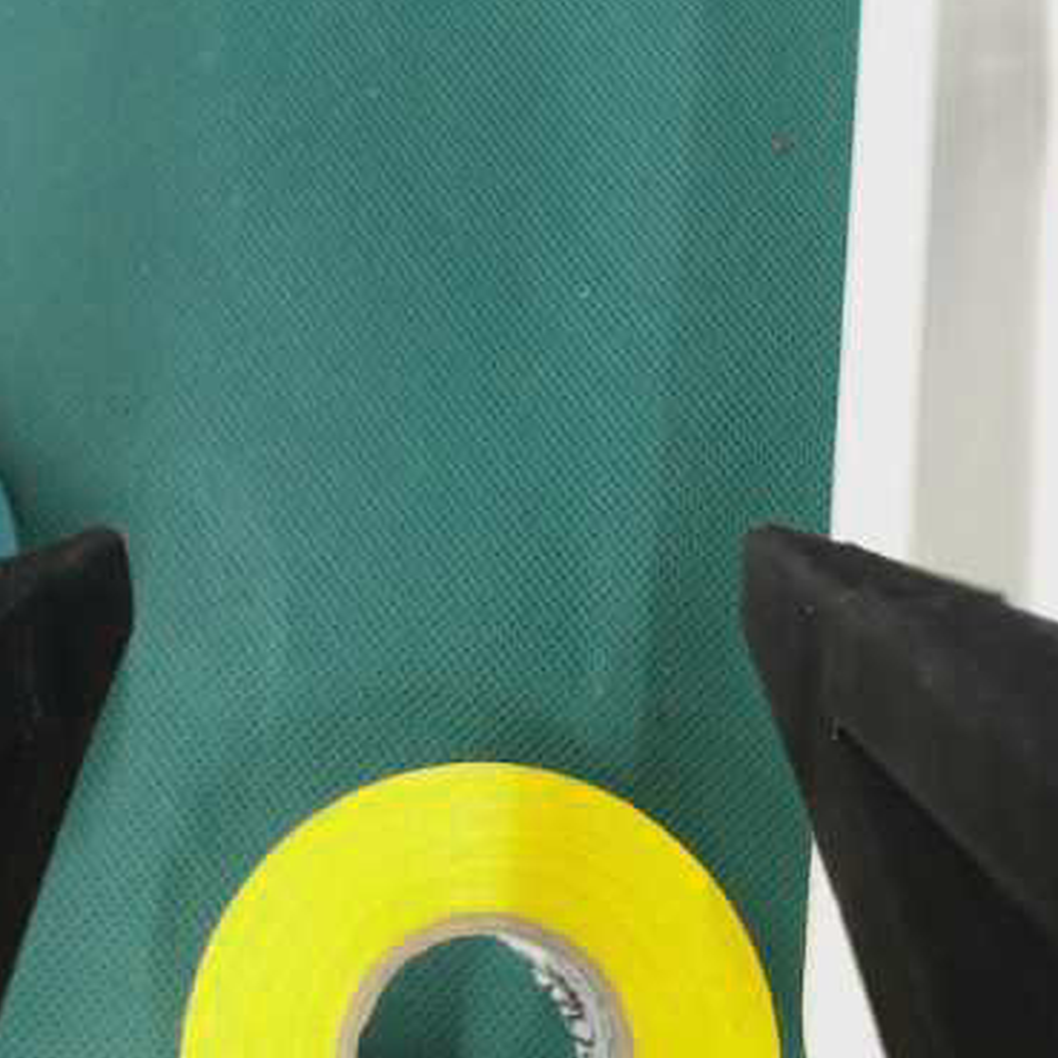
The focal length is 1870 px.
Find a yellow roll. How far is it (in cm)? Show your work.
Position in the image: (480, 847)
Opposite edges: (209, 940), (748, 936)
Apparent size = √((748 − 209)² + (940 − 936)²) = 539 px
Actual size ≈ 6.6 cm
Distance from the camera = focal length × actual size / apparent size = 1870 × 6.6 / 539 = 22.9 cm
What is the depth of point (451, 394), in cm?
26.5
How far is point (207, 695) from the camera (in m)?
0.251
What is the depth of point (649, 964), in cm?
23.0
